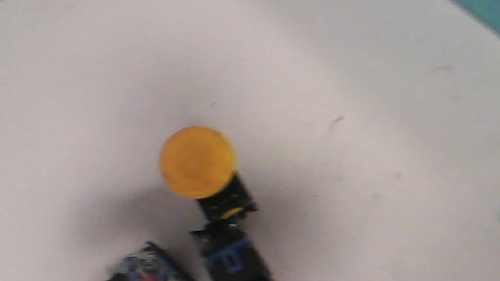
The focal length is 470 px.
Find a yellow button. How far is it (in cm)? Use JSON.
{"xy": [198, 156], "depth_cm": 21.4}
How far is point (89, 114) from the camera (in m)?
0.302
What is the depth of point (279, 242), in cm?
27.6
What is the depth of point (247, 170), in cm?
28.9
